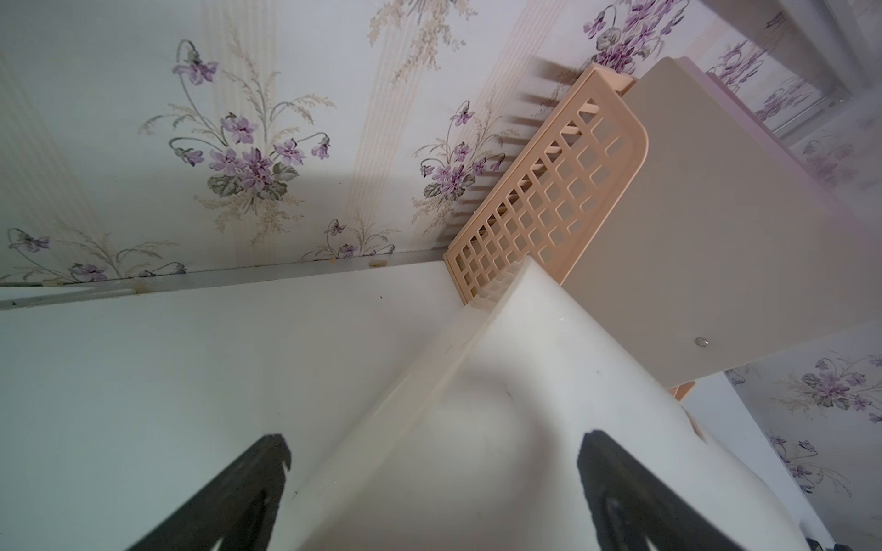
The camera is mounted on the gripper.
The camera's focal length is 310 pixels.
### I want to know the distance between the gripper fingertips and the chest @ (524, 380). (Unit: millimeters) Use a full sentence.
The straight-line distance between the gripper tips and the chest @ (524, 380) is 45 mm.

